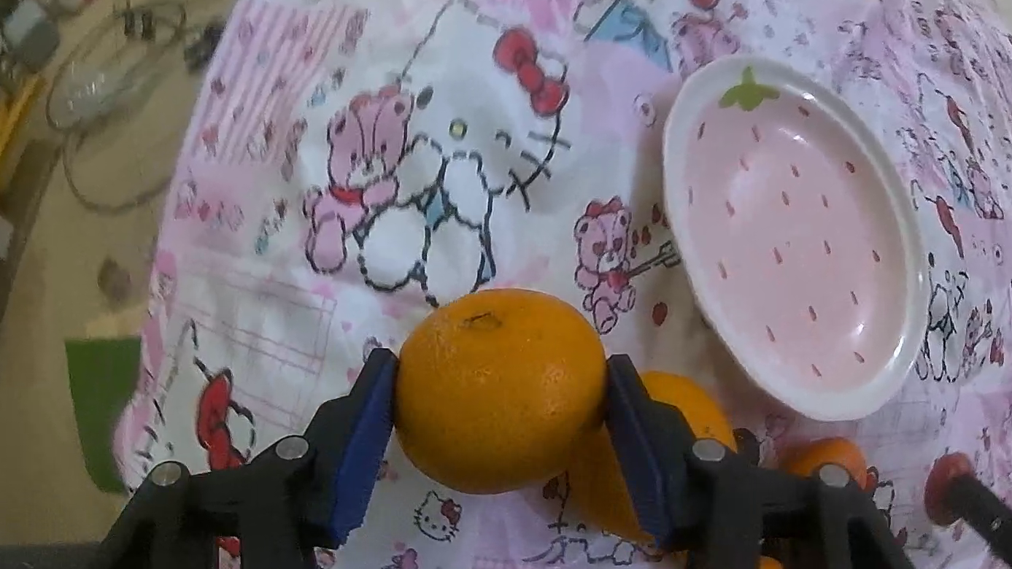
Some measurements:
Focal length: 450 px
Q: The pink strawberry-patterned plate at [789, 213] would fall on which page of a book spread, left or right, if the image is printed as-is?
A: right
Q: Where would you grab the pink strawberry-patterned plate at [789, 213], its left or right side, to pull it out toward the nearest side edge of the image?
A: right
